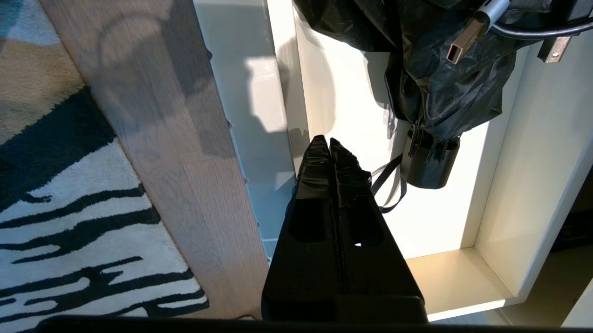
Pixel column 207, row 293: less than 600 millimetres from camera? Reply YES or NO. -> NO
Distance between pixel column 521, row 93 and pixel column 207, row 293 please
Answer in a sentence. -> The distance from pixel column 521, row 93 to pixel column 207, row 293 is 757 millimetres.
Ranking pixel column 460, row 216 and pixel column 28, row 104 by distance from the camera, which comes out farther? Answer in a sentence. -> When pixel column 460, row 216 and pixel column 28, row 104 are compared by camera distance, the farther is pixel column 28, row 104.
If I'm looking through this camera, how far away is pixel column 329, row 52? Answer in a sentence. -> The distance from the camera to pixel column 329, row 52 is 209 millimetres.
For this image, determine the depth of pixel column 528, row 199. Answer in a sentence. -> The distance between the lens and pixel column 528, row 199 is 259 millimetres.
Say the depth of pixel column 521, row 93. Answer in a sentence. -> The distance between the lens and pixel column 521, row 93 is 248 millimetres.
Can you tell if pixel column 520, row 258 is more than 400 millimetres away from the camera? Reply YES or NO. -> NO
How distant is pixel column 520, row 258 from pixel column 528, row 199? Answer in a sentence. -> The distance from pixel column 528, row 199 to pixel column 520, row 258 is 61 millimetres.
